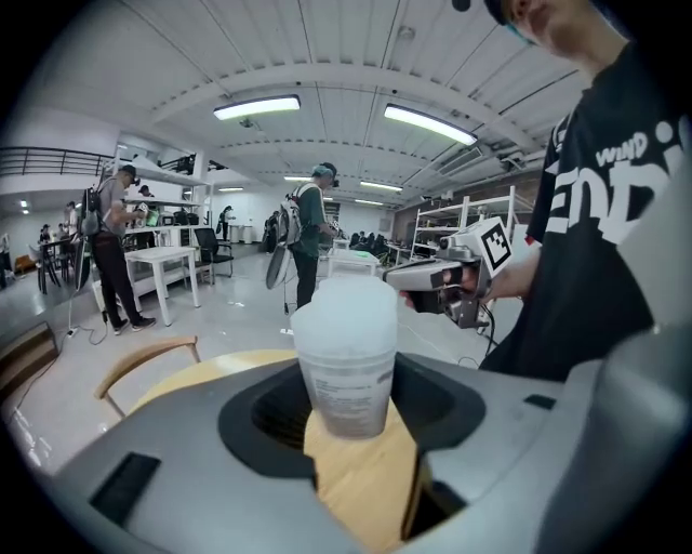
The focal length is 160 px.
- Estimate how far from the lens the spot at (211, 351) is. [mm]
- Somewhere near 1122 millimetres.
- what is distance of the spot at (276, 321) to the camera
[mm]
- Approximately 1787 millimetres.
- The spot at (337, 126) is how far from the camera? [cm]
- About 223.2 centimetres from the camera.
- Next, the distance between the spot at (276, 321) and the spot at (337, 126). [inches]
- Estimated: 127.7 inches.
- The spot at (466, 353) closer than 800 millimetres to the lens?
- No.
